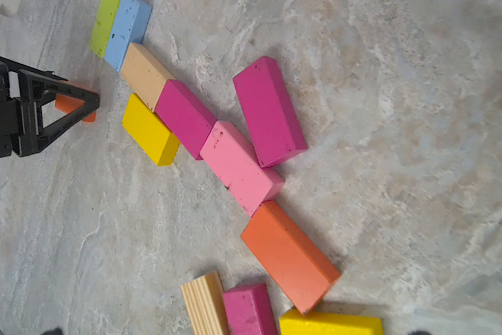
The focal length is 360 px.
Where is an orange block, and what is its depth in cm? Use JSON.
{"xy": [280, 244], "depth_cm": 21.8}
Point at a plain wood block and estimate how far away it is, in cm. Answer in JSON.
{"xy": [202, 292], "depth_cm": 26.1}
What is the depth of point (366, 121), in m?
0.201
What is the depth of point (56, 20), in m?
0.423
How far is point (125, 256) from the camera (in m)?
0.342
